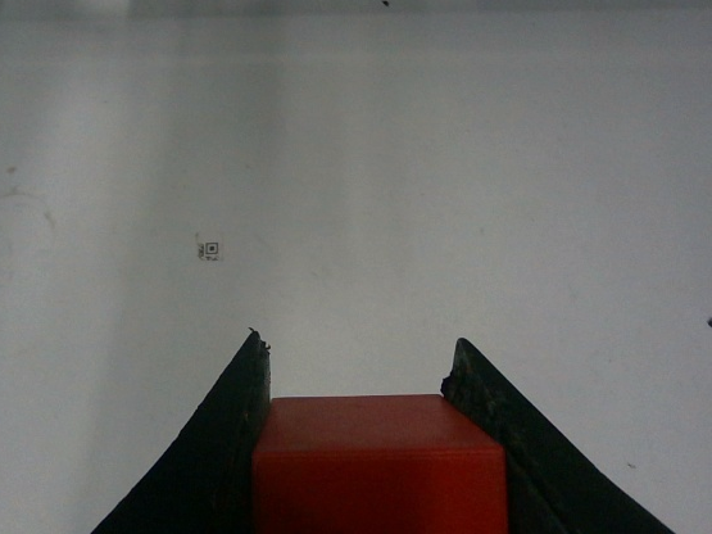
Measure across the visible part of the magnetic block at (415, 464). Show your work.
Real size ≈ 3.6 cm
Edge pixels: (253, 464), (504, 464)
Size in the image = 504 - 253 = 251 px
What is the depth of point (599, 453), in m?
0.265
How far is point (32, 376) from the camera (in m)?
0.290
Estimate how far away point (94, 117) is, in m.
0.359
